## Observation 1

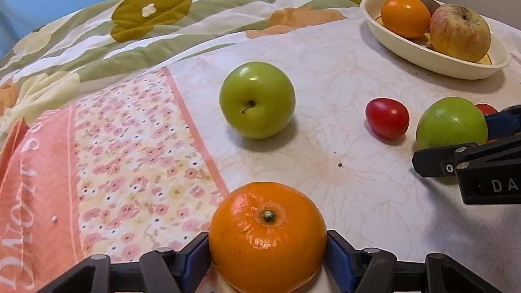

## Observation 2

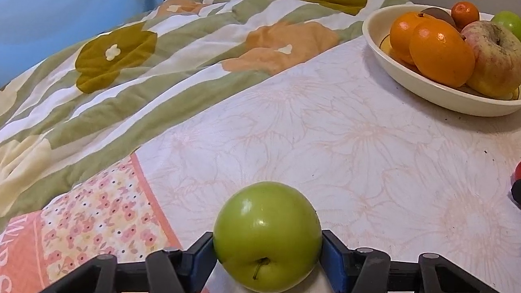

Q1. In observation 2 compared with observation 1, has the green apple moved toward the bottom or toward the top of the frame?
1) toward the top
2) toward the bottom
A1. 2) toward the bottom

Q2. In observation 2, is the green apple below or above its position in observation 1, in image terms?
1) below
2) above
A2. 1) below

